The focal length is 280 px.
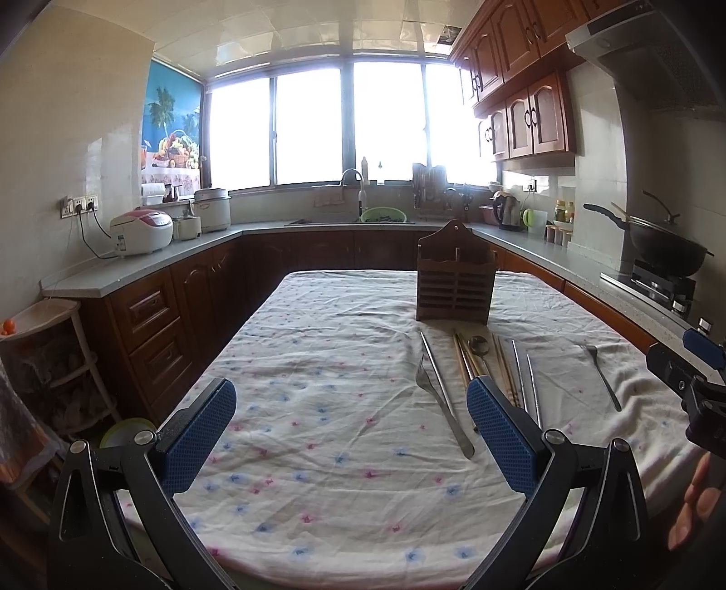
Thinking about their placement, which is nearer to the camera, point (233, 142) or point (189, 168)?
point (189, 168)

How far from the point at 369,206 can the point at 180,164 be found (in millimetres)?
1614

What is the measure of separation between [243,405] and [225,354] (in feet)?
0.434

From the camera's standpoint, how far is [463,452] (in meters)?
0.229

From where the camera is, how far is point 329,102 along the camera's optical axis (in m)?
1.989

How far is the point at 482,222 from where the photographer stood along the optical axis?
192.0 centimetres

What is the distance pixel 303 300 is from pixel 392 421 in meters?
0.393

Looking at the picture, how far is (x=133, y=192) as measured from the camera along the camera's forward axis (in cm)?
122.5

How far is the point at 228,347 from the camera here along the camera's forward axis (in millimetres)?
428

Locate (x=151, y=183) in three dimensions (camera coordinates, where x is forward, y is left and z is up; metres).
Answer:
(1.513, 1.413, 0.820)

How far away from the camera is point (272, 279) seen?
175.1 cm

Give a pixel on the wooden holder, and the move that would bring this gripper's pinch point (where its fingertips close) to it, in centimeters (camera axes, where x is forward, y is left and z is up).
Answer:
(455, 279), offset (34.6, -19.0, 6.7)

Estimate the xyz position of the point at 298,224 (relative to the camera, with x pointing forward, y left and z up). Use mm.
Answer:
(1756, 328, 473)

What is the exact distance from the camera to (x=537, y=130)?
100.8 centimetres

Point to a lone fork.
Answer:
(601, 374)

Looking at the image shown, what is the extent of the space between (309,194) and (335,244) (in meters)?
0.707

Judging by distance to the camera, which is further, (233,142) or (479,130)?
(233,142)

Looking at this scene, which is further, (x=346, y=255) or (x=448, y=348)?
(x=346, y=255)

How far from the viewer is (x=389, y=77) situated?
1.863m
